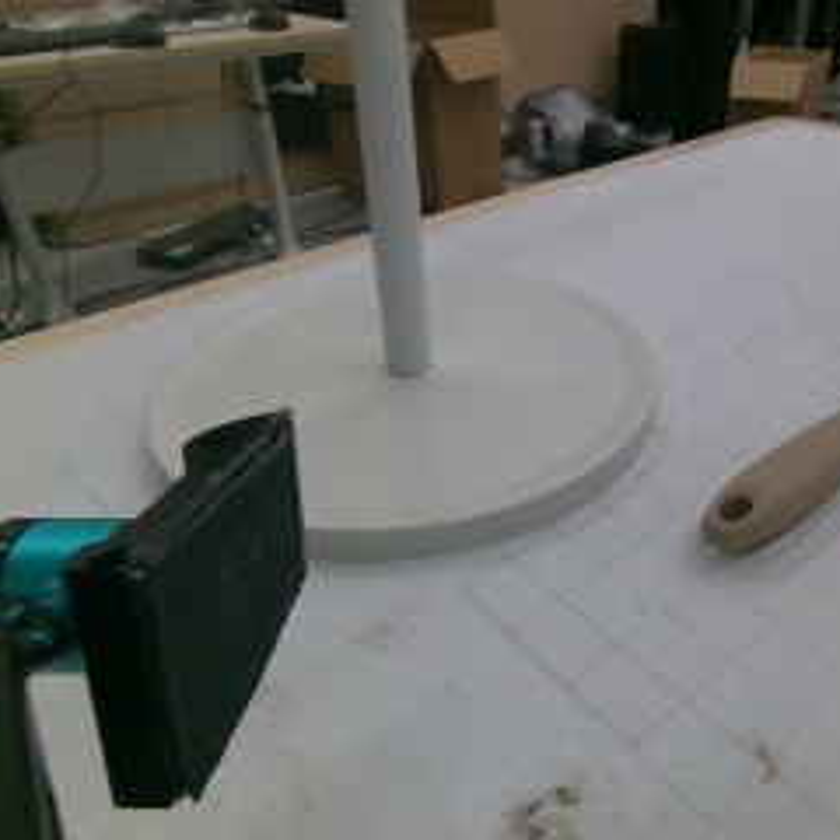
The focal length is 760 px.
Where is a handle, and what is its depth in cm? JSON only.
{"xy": [785, 484], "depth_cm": 24.4}
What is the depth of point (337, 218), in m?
2.411
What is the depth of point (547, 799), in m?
0.177
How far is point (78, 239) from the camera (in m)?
2.229
